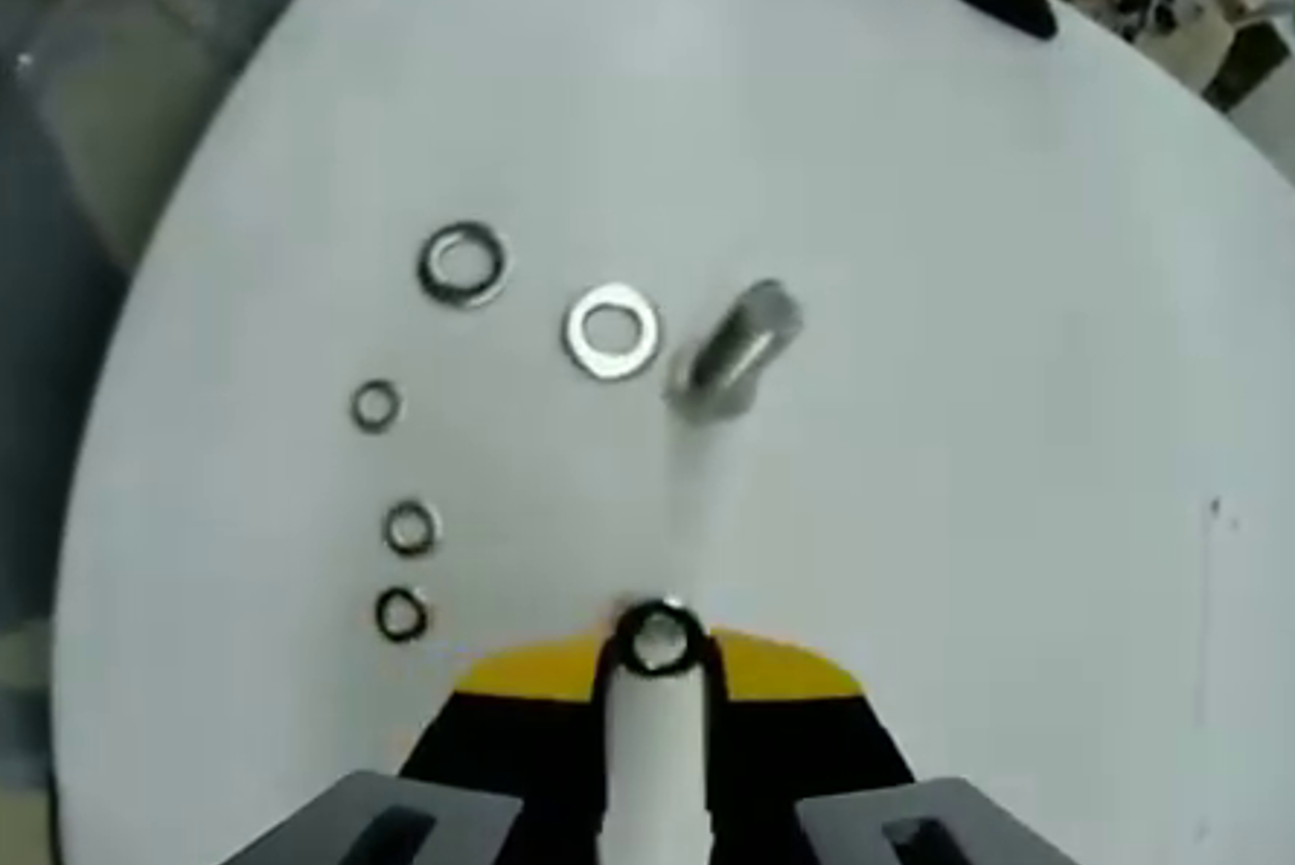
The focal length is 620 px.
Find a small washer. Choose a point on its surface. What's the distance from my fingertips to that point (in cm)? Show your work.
Where the fingertips would meet: at (656, 651), depth: about 12.5 cm
Small washer: at (606, 298), depth: about 22.7 cm
Forward = object depth - fingertip depth = 22.7 - 12.5 = 10.2 cm
Right of the fingertips: about -1.6 cm
Down from the fingertips: about -8.8 cm
Total distance = sqrt(forward^2 + right^2 + down^2) = sqrt(10.2^2 + (-1.6)^2 + (-8.8)^2) = 13.6 cm
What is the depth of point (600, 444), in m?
0.21
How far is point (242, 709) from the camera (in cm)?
15.7
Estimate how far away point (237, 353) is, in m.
0.20
